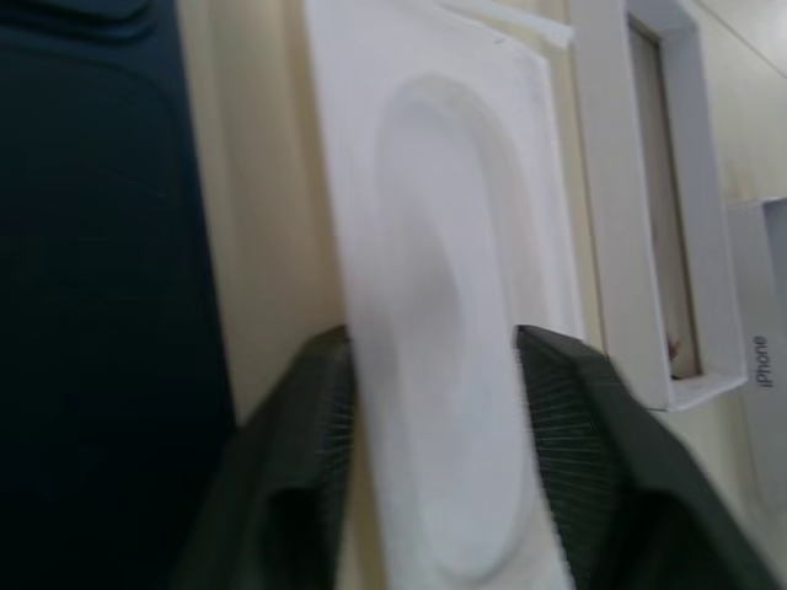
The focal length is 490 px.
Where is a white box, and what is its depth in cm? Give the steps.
Location: (766, 380)
Opposite edges: (758, 202), (758, 483)
Size in pixels = 483 − 202 = 281 px
Physical size ≈ 18.5 cm
Distance from the camera = focal length × physical size / size in pixels = 490 × 18.5 / 281 = 32.3 cm
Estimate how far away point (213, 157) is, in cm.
9.1
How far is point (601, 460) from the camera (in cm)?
6.4
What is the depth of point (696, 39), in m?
0.260
